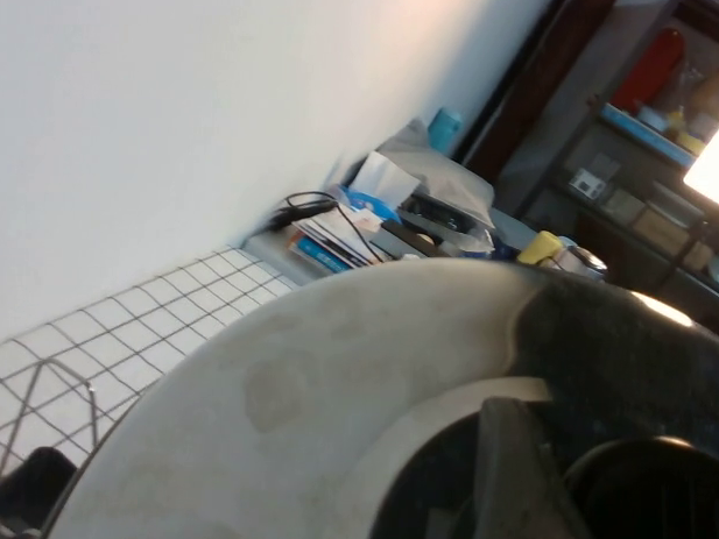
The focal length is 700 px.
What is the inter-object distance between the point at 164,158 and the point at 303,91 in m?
0.264

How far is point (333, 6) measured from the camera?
877 millimetres

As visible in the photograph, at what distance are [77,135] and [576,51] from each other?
2045mm

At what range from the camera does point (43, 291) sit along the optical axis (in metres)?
0.705

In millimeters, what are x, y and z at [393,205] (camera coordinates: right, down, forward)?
(72, -136, 1491)

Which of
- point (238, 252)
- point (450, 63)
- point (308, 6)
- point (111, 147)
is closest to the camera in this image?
point (111, 147)

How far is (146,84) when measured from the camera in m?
0.642

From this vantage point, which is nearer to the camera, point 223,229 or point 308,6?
point 308,6

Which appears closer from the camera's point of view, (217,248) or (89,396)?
(89,396)

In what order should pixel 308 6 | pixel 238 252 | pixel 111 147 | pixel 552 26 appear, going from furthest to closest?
1. pixel 552 26
2. pixel 238 252
3. pixel 308 6
4. pixel 111 147

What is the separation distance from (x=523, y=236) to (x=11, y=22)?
172.0 centimetres

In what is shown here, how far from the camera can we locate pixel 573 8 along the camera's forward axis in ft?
7.447

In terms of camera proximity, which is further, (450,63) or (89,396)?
(450,63)

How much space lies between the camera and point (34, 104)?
1.762 ft

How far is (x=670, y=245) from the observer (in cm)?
256.9

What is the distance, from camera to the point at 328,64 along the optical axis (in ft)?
3.164

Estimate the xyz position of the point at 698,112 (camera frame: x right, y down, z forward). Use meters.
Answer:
(1.184, -0.550, 2.489)

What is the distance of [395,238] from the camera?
137.3 centimetres

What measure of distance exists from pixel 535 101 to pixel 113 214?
1.907m

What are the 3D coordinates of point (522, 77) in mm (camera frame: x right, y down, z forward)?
(541, -638, 2354)

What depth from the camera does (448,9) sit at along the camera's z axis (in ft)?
4.108

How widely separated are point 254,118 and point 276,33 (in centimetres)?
11.7

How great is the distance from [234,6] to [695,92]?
2.248 meters
